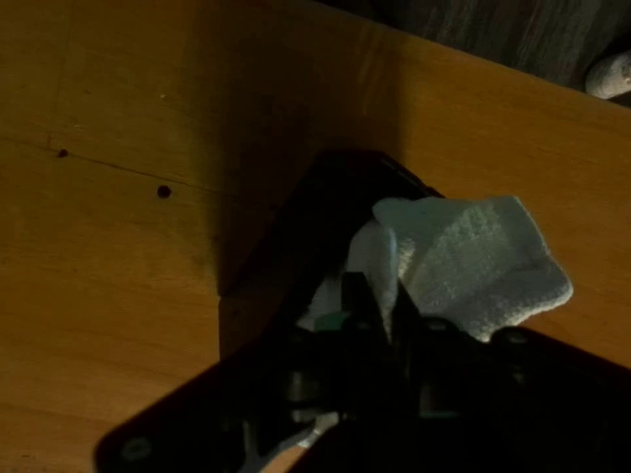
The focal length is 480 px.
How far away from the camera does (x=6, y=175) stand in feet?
1.015

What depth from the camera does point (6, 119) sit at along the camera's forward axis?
30.4 centimetres

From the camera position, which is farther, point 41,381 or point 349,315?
point 41,381

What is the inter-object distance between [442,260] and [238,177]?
203 millimetres

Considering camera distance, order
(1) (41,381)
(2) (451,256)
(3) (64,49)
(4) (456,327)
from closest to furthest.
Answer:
(4) (456,327) < (2) (451,256) < (3) (64,49) < (1) (41,381)

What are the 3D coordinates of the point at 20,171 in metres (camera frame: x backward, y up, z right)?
(-0.311, 0.043, -0.197)

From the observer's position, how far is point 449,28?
1257mm

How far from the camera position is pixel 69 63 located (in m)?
0.305

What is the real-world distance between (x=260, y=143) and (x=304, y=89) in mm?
49

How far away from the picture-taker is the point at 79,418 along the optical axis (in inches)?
13.80

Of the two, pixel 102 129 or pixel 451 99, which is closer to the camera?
pixel 102 129

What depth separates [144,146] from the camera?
323mm

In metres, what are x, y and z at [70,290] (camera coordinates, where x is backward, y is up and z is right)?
(-0.332, -0.038, -0.174)

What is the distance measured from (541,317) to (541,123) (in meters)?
0.157

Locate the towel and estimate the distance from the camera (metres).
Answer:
(467, 259), 0.170 metres

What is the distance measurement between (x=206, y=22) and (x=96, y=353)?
246mm

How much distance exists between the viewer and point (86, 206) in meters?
0.323

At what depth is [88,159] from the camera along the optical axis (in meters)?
0.318

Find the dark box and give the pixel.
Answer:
(323,210)
